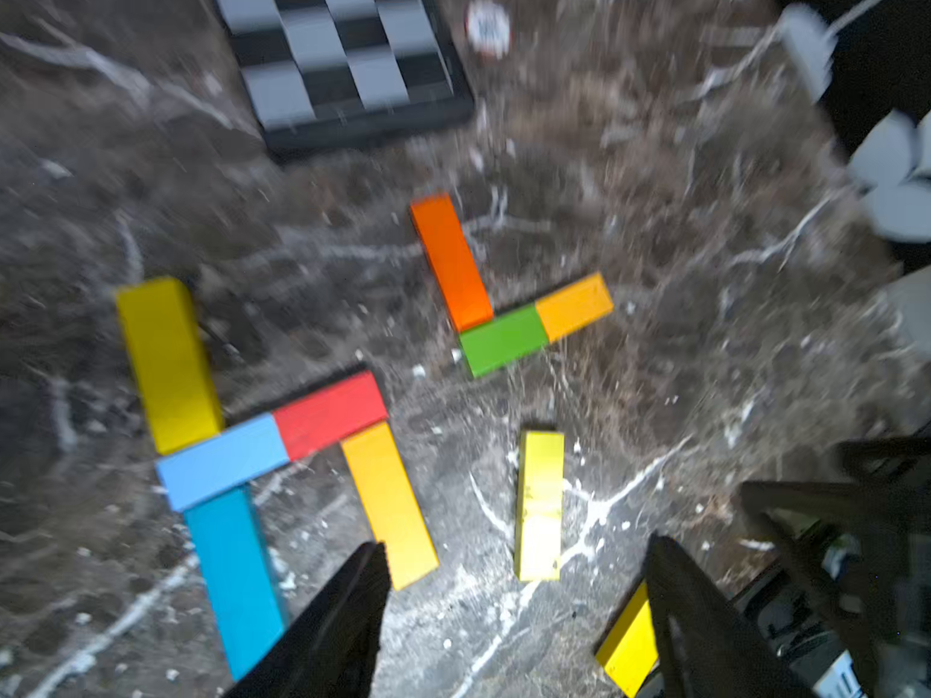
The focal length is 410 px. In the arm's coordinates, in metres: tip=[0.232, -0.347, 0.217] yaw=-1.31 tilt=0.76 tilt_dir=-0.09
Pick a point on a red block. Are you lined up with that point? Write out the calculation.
Red block: at (329, 415)
Spot straight below the gripper: (423, 474)
Error right in the image ≈ -0.060 m
Error up in the image ≈ 0.036 m
Image right, in the arm's axes = (cos(yaw), sin(yaw)) = (cos(-1.31), sin(-1.31)) = (0.258, -0.966)
Image up, in the arm's axes = (-sin(yaw), cos(yaw)) = (0.966, 0.258)
Move = error right × image right + error up × image up = -0.060 × (0.258, -0.966) + 0.036 × (0.966, 0.258) = (0.019, 0.067) m
Target = tip + move = (0.232, -0.347) + (0.019, 0.067) = (0.251, -0.280) m
Length of the move = √(0.019² + 0.067²) = 0.070 m
Lined up (within 0.02 m)? 0.070 ≥ 0.02, so no
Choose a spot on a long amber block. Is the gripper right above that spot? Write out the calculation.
Long amber block: at (389, 503)
Spot straight below the gripper: (423, 474)
Error right in the image ≈ -0.021 m
Error up in the image ≈ -0.014 m
Image right, in the arm's axes = (cos(yaw), sin(yaw)) = (cos(-1.31), sin(-1.31)) = (0.258, -0.966)
Image up, in the arm's axes = (-sin(yaw), cos(yaw)) = (0.966, 0.258)
Move = error right × image right + error up × image up = -0.021 × (0.258, -0.966) + (-0.014) × (0.966, 0.258) = (-0.019, 0.017) m
Target = tip + move = (0.232, -0.347) + (-0.019, 0.017) = (0.213, -0.330) m
Length of the move = √((-0.019)² + 0.017²) = 0.025 m
Lined up (within 0.02 m)? 0.025 ≥ 0.02, so no
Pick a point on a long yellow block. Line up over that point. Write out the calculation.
Long yellow block: at (168, 367)
Spot straight below the gripper: (423, 474)
Error right in the image ≈ -0.147 m
Error up in the image ≈ 0.060 m
Image right, in the arm's axes = (cos(yaw), sin(yaw)) = (cos(-1.31), sin(-1.31)) = (0.258, -0.966)
Image up, in the arm's axes = (-sin(yaw), cos(yaw)) = (0.966, 0.258)
Move = error right × image right + error up × image up = -0.147 × (0.258, -0.966) + 0.060 × (0.966, 0.258) = (0.020, 0.157) m
Target = tip + move = (0.232, -0.347) + (0.020, 0.157) = (0.252, -0.190) m
Length of the move = √(0.020² + 0.157²) = 0.158 m
Lined up to begin with (within 0.02 m)? 0.158 ≥ 0.02, so no
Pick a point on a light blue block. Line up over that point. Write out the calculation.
Light blue block: at (221, 459)
Spot straight below the gripper: (423, 474)
Error right in the image ≈ -0.114 m
Error up in the image ≈ 0.013 m
Image right, in the arm's axes = (cos(yaw), sin(yaw)) = (cos(-1.31), sin(-1.31)) = (0.258, -0.966)
Image up, in the arm's axes = (-sin(yaw), cos(yaw)) = (0.966, 0.258)
Move = error right × image right + error up × image up = -0.114 × (0.258, -0.966) + 0.013 × (0.966, 0.258) = (-0.017, 0.113) m
Target = tip + move = (0.232, -0.347) + (-0.017, 0.113) = (0.215, -0.234) m
Length of the move = √((-0.017)² + 0.113²) = 0.114 m
Lined up to begin with (within 0.02 m)? 0.114 ≥ 0.02, so no
